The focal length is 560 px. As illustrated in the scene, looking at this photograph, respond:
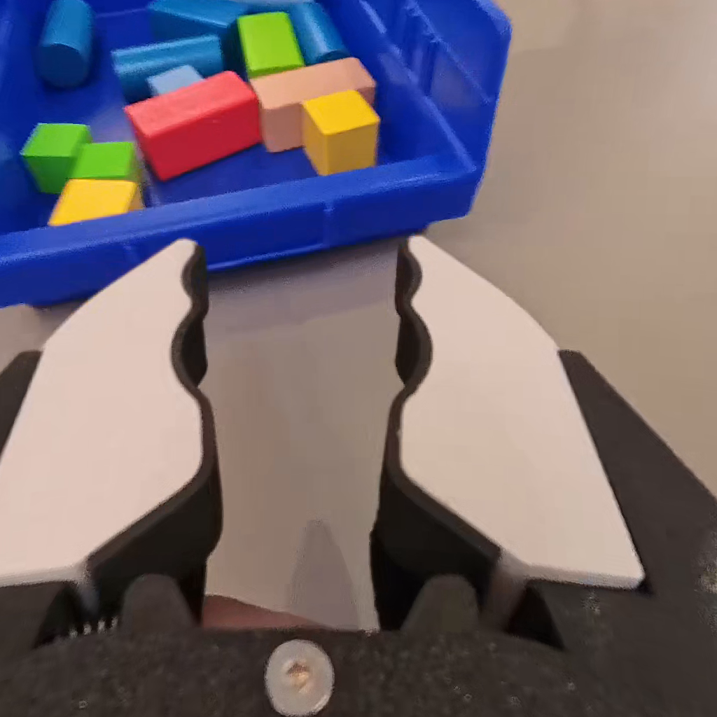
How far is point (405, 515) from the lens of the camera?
0.246ft

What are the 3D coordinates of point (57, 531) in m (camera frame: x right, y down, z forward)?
(-0.035, 0.019, 0.065)

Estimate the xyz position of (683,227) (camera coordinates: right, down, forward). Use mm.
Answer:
(152, -65, 277)

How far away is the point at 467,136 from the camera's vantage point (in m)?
0.218

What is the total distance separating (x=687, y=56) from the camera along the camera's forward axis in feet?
1.163

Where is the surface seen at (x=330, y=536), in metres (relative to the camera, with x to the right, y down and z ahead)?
(-0.011, 0.057, 0.197)

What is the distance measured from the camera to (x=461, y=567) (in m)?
0.072

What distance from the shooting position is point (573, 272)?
26.0cm

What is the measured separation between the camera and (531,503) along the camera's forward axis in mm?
73

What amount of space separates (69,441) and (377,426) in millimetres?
150

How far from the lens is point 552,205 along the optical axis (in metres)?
0.282

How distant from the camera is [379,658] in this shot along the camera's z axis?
5.4 centimetres

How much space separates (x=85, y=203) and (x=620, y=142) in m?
0.276

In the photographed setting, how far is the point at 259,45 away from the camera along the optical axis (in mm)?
292
